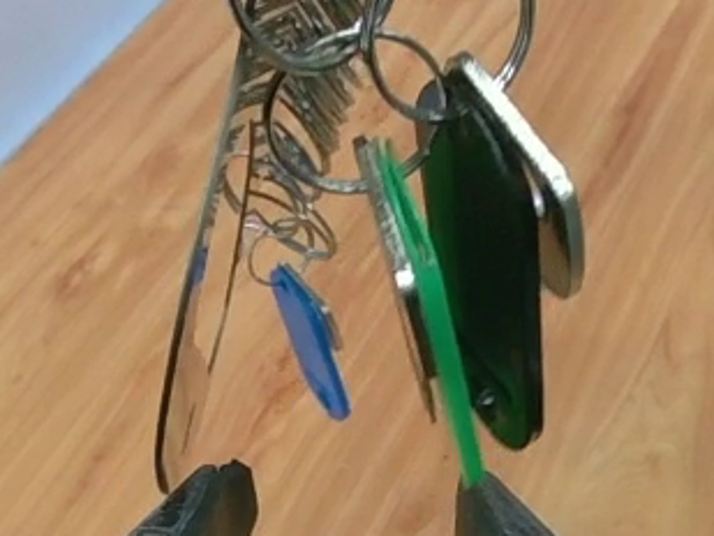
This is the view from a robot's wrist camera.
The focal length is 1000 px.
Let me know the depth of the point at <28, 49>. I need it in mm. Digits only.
814
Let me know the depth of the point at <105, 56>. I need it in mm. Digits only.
885
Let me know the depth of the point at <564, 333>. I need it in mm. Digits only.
505
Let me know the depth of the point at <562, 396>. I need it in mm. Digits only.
477
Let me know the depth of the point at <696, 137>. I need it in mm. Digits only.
593
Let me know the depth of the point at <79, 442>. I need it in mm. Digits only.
534
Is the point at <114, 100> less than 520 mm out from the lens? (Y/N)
N
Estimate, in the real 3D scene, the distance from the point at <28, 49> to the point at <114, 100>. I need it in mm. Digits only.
83
